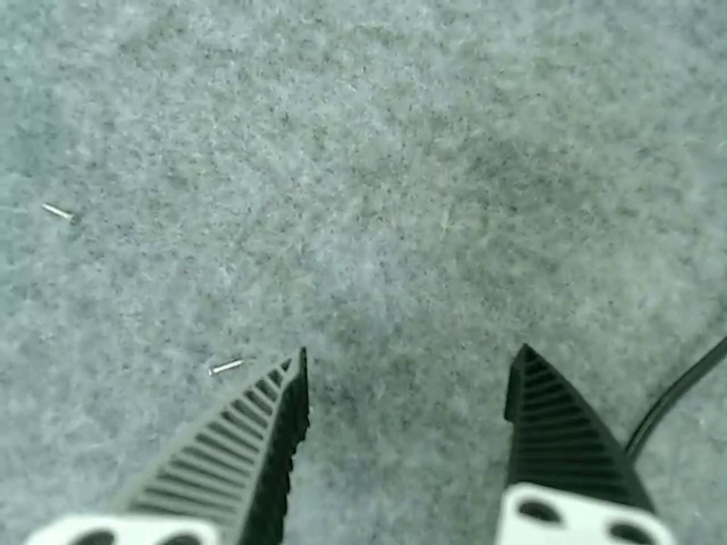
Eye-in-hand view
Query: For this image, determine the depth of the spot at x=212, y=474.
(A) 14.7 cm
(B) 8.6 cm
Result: B
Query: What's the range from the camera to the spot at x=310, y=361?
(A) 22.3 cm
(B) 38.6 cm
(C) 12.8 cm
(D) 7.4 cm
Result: C
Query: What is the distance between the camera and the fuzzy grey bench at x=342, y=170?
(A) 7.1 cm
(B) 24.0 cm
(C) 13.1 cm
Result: C
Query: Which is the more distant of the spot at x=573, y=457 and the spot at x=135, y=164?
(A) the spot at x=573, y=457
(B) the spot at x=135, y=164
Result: B
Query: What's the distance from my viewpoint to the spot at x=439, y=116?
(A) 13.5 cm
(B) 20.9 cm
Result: A
